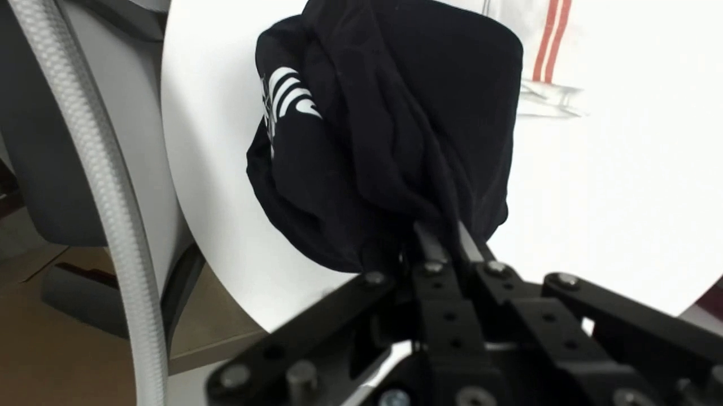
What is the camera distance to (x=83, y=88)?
8.34 inches

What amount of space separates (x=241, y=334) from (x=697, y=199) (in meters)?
1.411

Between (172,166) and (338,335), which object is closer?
(338,335)

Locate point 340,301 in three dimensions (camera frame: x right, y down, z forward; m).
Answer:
(-0.006, 0.026, 0.110)

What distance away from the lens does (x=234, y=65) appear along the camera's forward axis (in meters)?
0.514

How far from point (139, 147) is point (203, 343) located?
126.6 centimetres

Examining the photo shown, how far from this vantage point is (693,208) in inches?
24.26

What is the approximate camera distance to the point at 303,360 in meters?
0.089

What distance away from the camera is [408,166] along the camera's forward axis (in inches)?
5.89

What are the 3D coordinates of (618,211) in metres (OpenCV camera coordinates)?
(0.374, 0.010, 0.610)

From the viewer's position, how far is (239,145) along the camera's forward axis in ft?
1.795

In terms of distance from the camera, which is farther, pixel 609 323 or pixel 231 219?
pixel 231 219

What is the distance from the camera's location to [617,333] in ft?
0.355

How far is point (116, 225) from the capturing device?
231mm

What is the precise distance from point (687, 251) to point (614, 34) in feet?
1.192

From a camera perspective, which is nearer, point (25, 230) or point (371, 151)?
point (371, 151)

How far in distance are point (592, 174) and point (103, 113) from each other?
590 millimetres

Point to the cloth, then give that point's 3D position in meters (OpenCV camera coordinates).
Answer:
[366, 141], at (0.001, -0.023, 0.147)
